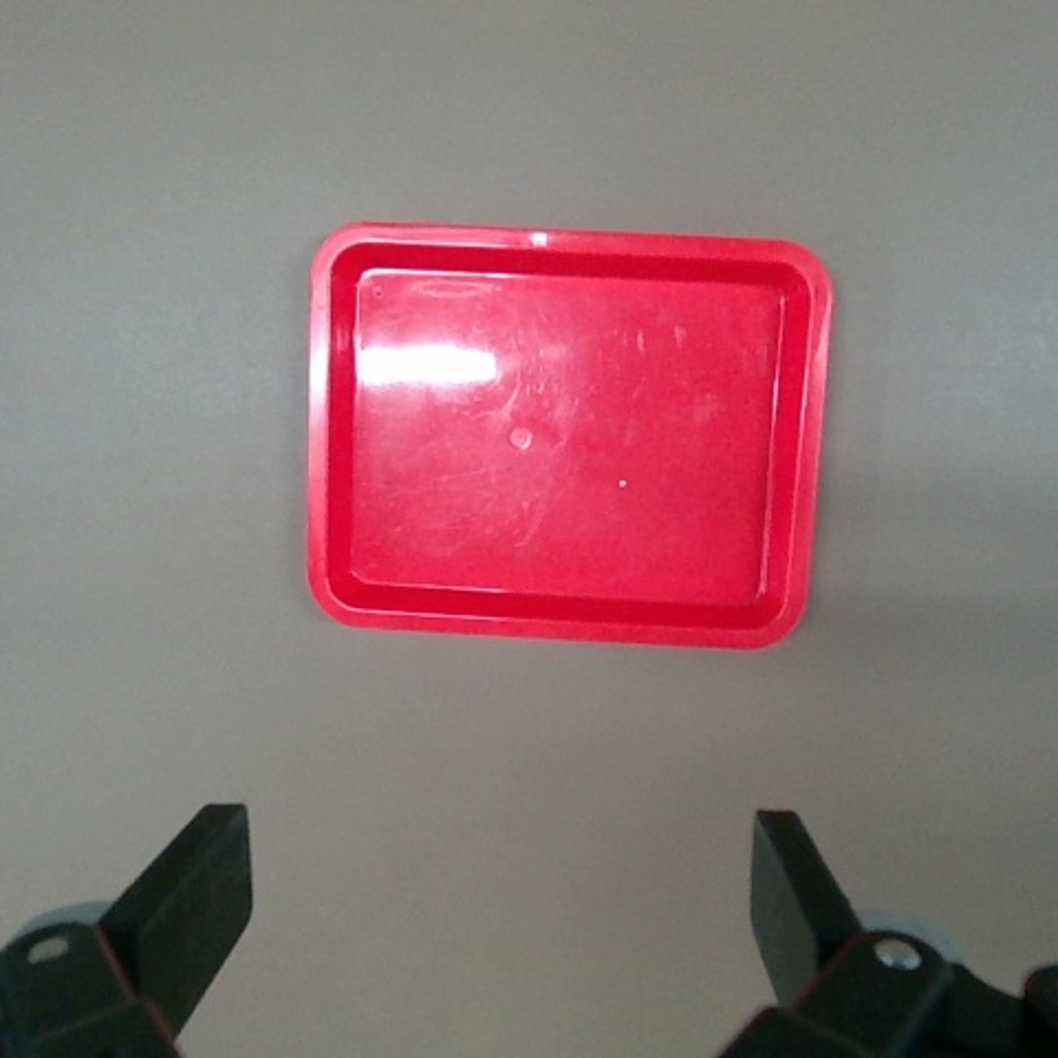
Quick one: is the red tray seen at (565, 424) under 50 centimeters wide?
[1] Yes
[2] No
1
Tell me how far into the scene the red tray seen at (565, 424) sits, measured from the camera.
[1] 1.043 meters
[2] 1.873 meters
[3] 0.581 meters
3
